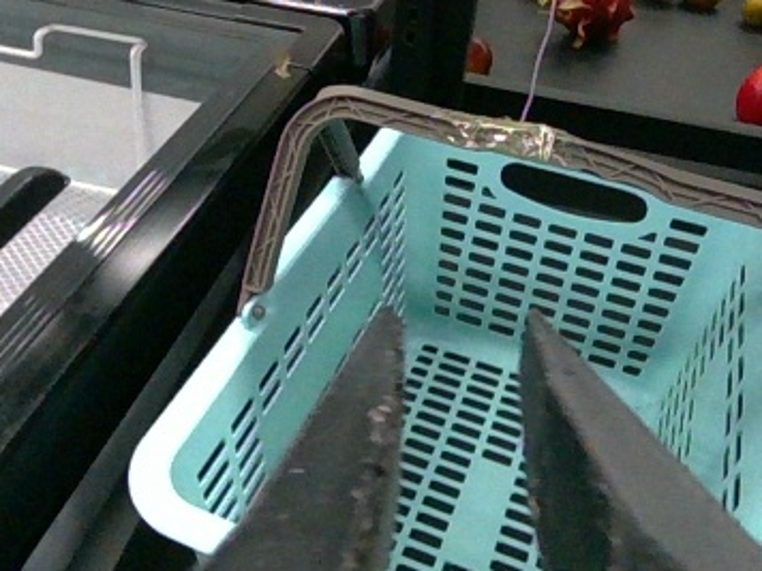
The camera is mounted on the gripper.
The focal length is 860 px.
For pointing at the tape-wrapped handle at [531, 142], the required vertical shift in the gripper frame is down.
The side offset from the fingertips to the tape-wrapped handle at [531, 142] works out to 65 millimetres right.
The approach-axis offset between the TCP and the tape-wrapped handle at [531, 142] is 274 millimetres.
